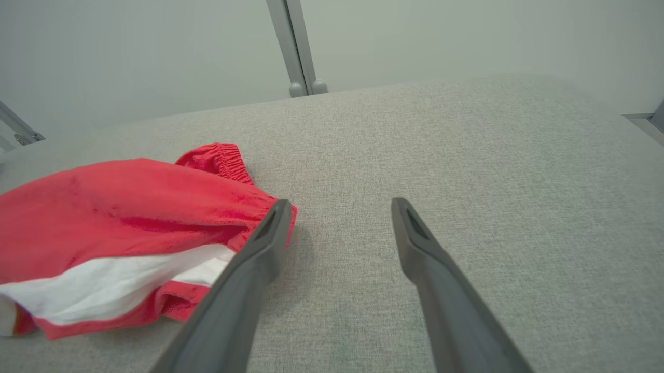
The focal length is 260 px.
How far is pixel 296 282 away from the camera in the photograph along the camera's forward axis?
0.182m

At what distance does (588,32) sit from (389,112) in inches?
24.70

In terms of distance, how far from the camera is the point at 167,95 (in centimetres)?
74.7

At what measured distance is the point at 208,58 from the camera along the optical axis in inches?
26.20

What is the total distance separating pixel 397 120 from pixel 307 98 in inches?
5.93

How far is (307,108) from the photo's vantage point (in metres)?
0.356

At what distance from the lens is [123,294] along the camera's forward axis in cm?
14.1

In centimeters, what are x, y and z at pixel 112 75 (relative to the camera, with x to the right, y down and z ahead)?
(-62.7, -31.5, 70.4)

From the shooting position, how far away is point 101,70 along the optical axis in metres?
0.691

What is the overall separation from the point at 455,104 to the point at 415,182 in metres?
0.145

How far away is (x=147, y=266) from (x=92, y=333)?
0.097 m

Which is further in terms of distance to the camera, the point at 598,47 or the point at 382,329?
the point at 598,47

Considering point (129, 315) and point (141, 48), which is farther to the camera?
point (141, 48)

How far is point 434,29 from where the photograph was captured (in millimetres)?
587

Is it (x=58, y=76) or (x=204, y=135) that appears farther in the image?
(x=58, y=76)

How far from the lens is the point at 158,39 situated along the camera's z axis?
63.4 centimetres

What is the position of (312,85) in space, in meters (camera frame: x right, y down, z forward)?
(-0.055, -0.280, 0.713)

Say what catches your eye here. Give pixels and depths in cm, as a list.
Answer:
- metal post [292,47]: 64.6 cm
- shorts [125,217]: 15.8 cm
